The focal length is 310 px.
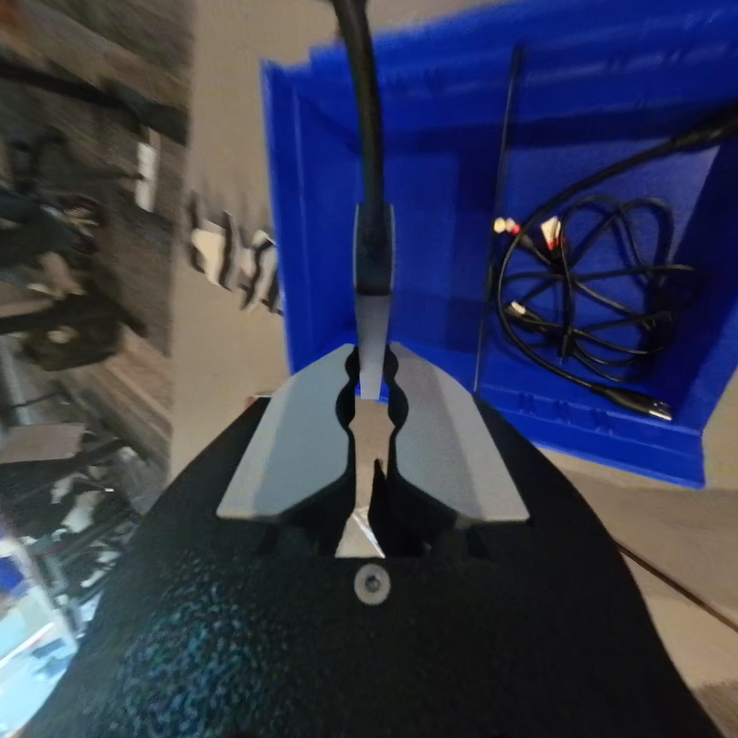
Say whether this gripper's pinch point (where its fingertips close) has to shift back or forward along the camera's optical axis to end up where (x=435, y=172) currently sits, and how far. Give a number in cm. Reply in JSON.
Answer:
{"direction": "forward", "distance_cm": 11.1}

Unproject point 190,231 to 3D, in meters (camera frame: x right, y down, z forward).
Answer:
(-0.217, -0.167, 0.377)

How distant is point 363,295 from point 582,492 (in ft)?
1.084

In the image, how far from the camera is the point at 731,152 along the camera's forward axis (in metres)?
0.182

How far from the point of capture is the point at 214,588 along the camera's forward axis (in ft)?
0.161

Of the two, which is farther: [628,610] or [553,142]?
[553,142]

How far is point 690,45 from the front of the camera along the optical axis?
14.2cm

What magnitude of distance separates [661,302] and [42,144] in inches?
94.86

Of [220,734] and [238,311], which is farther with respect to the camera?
[238,311]

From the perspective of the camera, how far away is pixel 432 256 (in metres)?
0.280

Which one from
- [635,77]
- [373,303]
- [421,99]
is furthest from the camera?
[421,99]

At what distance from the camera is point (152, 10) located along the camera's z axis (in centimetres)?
106.9

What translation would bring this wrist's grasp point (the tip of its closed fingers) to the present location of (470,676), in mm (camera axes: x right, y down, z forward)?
(13, 49, -103)

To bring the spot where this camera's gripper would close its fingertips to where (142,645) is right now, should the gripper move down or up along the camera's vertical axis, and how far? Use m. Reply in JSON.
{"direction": "down", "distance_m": 0.048}

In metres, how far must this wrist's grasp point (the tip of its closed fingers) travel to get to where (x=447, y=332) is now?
0.175

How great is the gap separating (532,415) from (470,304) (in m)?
0.113

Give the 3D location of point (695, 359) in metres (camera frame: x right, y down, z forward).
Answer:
(0.205, -0.006, 0.194)

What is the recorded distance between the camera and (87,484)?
2961 millimetres

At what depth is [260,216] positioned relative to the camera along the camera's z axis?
35.0 centimetres

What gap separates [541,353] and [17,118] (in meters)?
2.743

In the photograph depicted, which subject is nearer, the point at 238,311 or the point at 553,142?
the point at 553,142

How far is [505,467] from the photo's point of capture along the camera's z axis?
7.4cm

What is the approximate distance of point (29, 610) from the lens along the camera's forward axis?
369.0 centimetres

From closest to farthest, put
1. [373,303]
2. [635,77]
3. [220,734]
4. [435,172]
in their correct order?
[220,734] → [373,303] → [635,77] → [435,172]

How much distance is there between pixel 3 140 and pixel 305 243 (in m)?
2.795

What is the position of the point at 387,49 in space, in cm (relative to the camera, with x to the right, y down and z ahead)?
(1.0, -16.7, 16.1)

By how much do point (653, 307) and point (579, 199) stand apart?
0.311 feet
